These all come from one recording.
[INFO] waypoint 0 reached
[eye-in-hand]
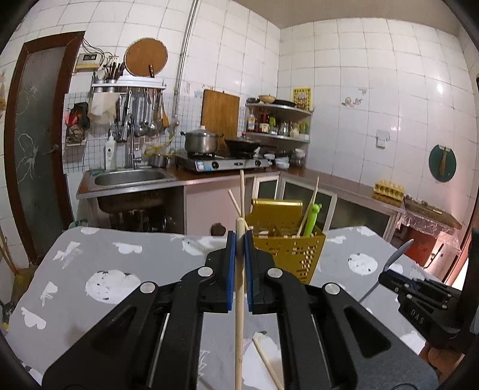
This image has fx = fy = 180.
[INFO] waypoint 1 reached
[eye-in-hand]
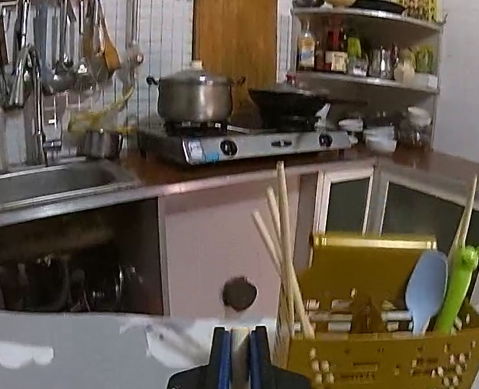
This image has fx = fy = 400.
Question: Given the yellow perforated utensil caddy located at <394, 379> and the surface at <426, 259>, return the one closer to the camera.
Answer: The yellow perforated utensil caddy located at <394, 379>.

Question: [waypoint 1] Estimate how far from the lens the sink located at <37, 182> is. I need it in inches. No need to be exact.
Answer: Roughly 40 inches.

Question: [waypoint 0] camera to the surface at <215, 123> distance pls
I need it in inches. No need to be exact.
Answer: Roughly 66 inches.

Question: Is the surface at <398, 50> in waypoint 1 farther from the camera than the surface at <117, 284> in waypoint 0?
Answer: Yes.

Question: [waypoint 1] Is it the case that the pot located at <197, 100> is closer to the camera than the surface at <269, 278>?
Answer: Yes.

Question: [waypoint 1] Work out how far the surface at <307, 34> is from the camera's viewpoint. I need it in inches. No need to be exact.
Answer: Roughly 74 inches.

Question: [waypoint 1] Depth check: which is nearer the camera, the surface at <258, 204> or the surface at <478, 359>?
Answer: The surface at <478, 359>.

